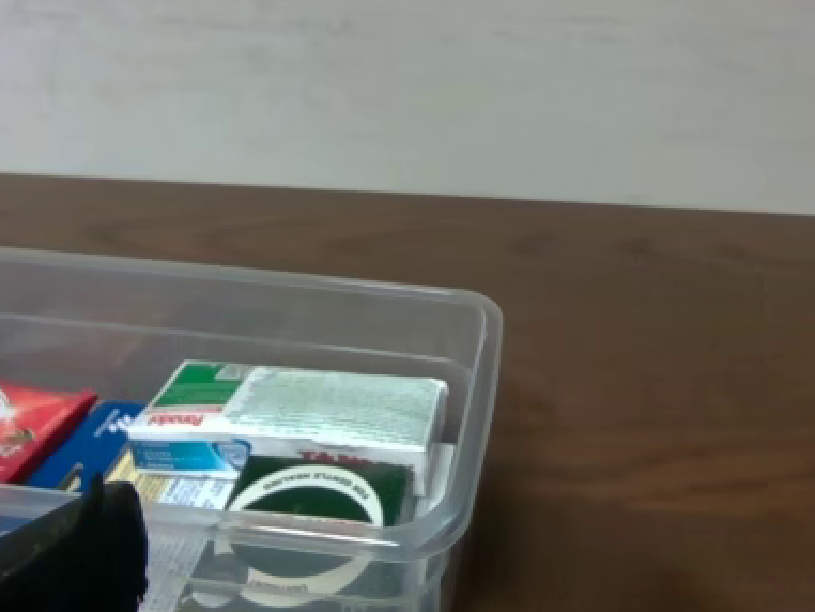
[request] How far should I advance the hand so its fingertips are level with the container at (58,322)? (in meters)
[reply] 0.21 meters
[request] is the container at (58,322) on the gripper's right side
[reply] no
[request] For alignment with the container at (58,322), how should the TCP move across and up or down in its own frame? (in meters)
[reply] 0.20 meters left and 0.07 meters down
